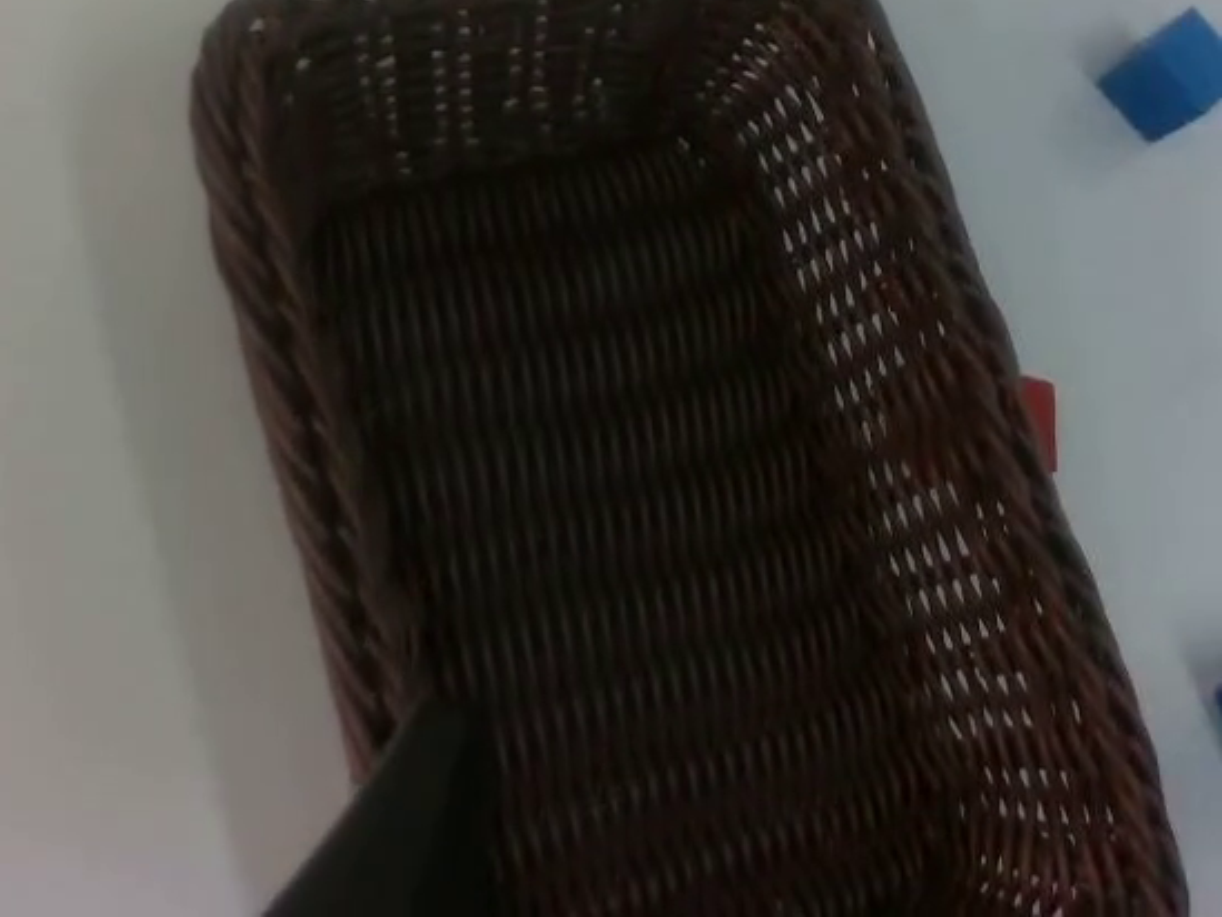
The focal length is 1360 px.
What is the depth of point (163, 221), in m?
0.37
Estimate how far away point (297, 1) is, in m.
0.32
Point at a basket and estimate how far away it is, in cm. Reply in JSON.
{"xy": [631, 359], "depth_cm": 38.7}
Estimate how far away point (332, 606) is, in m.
0.29
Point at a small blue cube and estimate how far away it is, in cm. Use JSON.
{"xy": [1165, 83], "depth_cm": 46.1}
